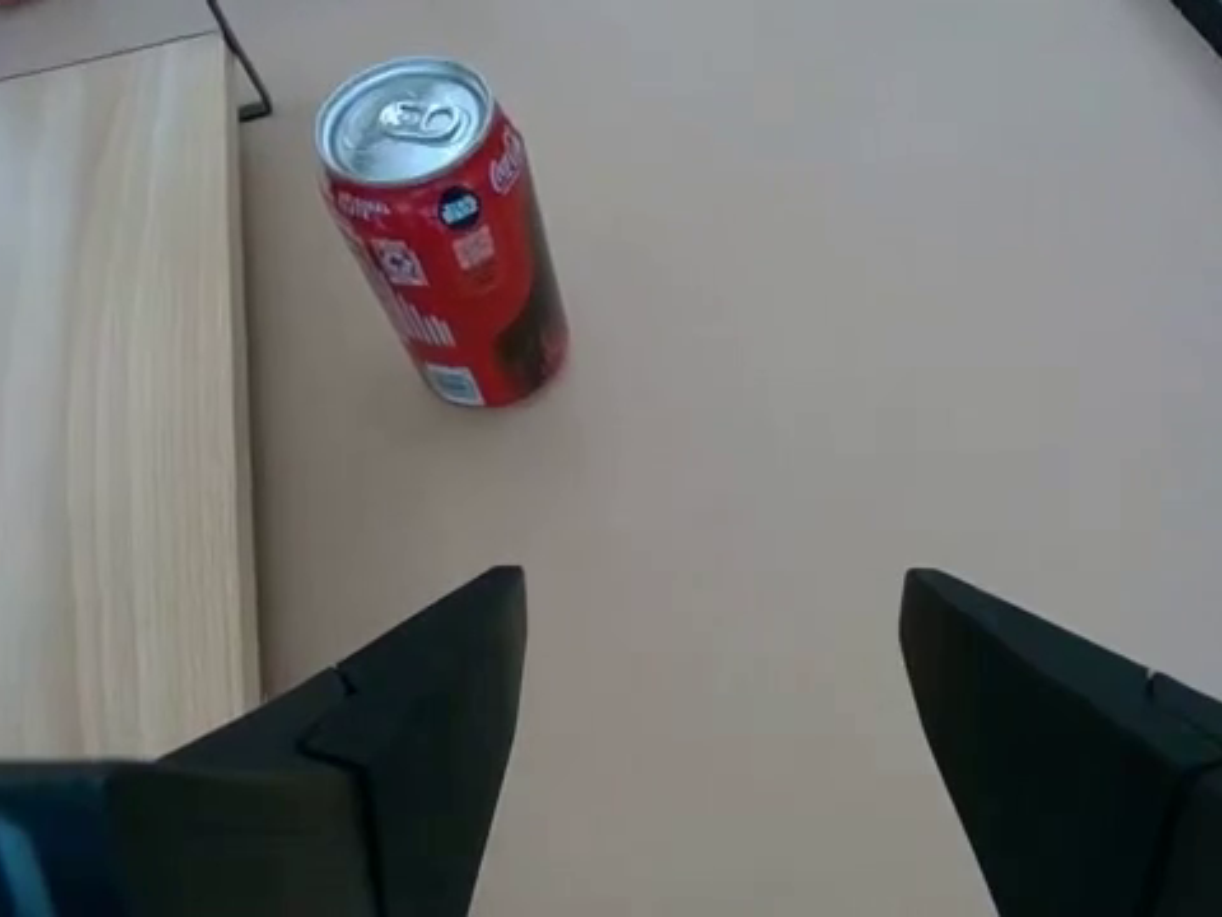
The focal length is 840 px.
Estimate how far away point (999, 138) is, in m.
0.396
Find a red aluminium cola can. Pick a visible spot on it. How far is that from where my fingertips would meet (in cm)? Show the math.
Where the fingertips would meet: at (718, 606), depth ≈ 10.9 cm
Red aluminium cola can: at (431, 187), depth ≈ 23.4 cm
Forward = object depth - fingertip depth = 23.4 - 10.9 = 12.5 cm
Right of the fingertips ≈ -6.9 cm
Down from the fingertips ≈ -9.6 cm
Straight-line distance = √(forward² + right² + down²) = √(12.5² + (-6.9)² + (-9.6)²) = 17.2 cm
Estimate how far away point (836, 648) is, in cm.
27.5
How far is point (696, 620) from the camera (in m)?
0.283
